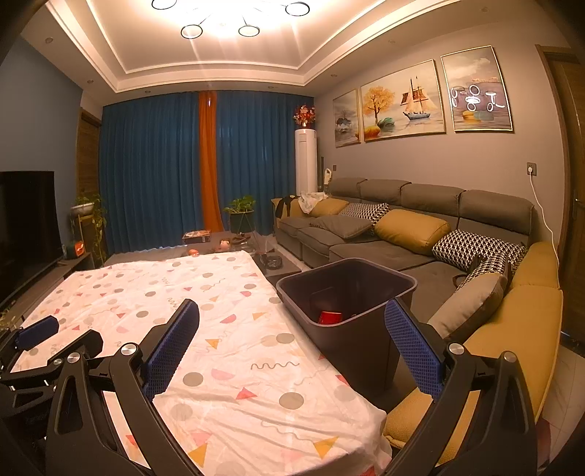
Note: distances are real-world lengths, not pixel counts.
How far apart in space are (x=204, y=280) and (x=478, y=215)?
5.606ft

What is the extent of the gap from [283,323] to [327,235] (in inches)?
64.55

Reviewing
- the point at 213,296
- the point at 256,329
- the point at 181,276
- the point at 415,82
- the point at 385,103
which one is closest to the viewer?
the point at 256,329

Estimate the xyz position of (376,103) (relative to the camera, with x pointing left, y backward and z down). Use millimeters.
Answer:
(-1000, -2168, -1589)

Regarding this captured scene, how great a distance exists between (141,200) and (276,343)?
3.343 m

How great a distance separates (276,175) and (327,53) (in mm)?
2053

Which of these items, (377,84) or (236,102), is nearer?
(377,84)

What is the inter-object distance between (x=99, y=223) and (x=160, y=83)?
6.610 ft

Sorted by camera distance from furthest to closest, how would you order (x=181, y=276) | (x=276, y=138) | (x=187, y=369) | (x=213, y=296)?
(x=276, y=138)
(x=181, y=276)
(x=213, y=296)
(x=187, y=369)

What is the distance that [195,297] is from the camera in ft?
1.610

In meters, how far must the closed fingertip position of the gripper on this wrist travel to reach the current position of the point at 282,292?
0.305

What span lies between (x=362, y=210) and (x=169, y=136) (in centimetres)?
284.4

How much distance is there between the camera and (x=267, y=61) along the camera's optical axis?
2.444 m

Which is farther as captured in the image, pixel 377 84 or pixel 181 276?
pixel 377 84

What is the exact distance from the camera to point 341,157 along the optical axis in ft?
9.927

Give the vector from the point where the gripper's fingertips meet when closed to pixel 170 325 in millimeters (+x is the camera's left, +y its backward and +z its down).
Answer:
(51, 49, -1)

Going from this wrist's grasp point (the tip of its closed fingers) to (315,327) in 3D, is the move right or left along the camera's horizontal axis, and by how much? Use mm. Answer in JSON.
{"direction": "right", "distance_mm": 34}

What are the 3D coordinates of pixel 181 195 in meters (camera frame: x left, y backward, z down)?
(1.599, -3.007, -0.651)

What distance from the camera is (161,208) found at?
114.99 inches

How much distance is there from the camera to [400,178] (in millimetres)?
2112

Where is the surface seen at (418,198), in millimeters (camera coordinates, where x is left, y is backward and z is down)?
(-1103, -1716, -359)

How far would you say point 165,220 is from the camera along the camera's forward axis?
2978 mm

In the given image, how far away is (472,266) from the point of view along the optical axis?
0.857m

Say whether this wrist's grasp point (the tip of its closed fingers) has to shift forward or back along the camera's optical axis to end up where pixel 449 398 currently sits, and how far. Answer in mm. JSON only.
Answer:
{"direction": "back", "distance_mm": 89}

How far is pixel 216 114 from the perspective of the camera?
2.931 m

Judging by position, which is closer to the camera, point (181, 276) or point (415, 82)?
point (181, 276)

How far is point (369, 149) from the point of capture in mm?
2473
